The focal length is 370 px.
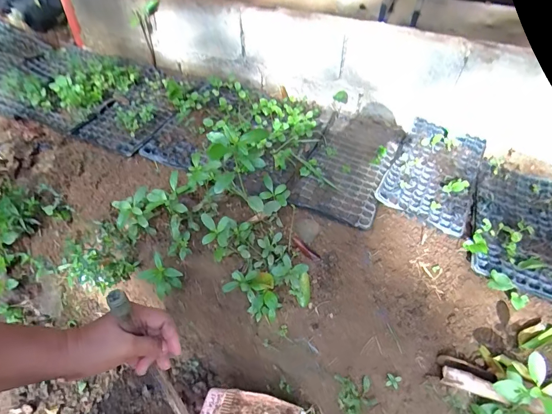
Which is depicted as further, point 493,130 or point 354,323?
point 493,130

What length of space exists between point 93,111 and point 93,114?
0.056 feet

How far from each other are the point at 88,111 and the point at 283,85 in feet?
2.629

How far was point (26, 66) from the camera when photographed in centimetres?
184.3

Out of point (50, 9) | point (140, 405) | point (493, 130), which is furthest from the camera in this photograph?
point (50, 9)

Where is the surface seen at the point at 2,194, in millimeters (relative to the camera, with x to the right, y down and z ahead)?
(-927, -42, 1258)

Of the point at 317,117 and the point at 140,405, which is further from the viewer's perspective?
the point at 317,117

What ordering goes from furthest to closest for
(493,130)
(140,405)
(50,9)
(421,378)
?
1. (50,9)
2. (493,130)
3. (140,405)
4. (421,378)

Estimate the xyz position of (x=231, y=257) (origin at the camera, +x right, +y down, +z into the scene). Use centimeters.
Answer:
(-13.2, 15.0, 109.4)

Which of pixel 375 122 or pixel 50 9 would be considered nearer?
pixel 375 122

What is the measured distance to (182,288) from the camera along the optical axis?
45.26 inches

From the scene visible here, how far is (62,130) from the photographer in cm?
147.4

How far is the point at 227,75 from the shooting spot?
1.635 m

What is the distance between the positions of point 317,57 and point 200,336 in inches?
42.50

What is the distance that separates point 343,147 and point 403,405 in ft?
2.662

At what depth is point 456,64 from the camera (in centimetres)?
125.6

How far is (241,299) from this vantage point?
43.78 inches

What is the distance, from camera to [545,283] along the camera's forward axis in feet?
3.170

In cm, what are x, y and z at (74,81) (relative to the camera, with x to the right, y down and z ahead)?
(-84.4, -52.9, 155.7)

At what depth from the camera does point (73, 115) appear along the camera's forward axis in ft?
4.663

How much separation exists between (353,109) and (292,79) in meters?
0.274

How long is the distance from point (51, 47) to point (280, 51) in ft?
4.012

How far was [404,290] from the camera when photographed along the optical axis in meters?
1.011
